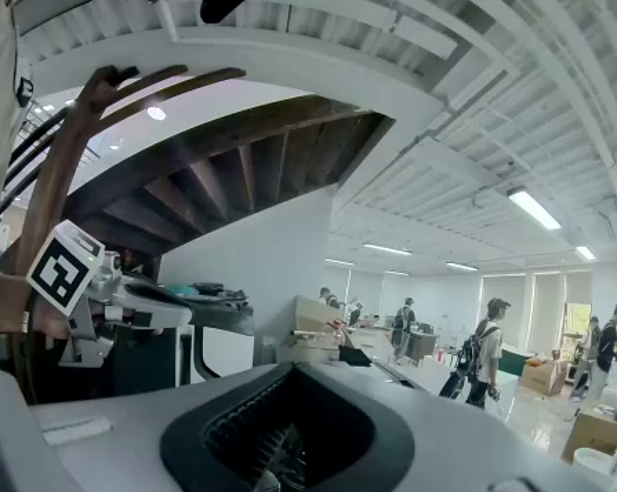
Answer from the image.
> Distance from the point at 309,123 to the point at 233,306? [metres] Just the number.
1.06
> How far are the point at 308,163 and the point at 417,132 from each other? [metres] Just the number.
0.84
> distance camera the point at 233,306
[metres] Just the number.
1.01
> Range to the point at 333,132? [metres] Just the number.
1.44
> In terms of depth, which comes first from the camera: the point at 460,312 or the point at 417,132?
point at 417,132
